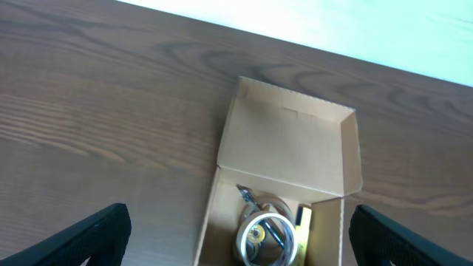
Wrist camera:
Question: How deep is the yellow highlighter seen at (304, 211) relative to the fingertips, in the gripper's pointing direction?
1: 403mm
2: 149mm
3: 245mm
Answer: 3: 245mm

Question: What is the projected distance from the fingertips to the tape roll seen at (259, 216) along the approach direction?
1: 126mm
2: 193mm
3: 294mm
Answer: 2: 193mm

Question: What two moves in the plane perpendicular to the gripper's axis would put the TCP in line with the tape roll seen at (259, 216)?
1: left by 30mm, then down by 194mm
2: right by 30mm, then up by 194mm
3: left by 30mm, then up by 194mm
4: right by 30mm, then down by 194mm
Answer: 4: right by 30mm, then down by 194mm

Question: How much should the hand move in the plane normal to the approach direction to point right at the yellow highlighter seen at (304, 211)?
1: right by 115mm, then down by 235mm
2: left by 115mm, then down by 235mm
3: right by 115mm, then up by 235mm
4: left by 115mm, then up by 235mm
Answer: 1: right by 115mm, then down by 235mm

